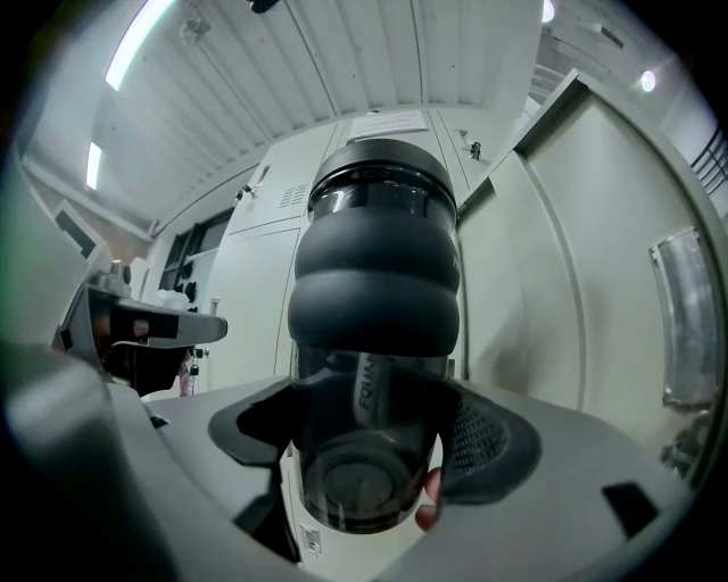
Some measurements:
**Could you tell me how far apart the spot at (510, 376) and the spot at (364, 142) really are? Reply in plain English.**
roughly 23 centimeters

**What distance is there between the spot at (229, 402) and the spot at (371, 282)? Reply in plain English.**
Roughly 8 centimeters in a straight line.

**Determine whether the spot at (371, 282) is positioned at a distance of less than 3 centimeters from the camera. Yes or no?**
No.

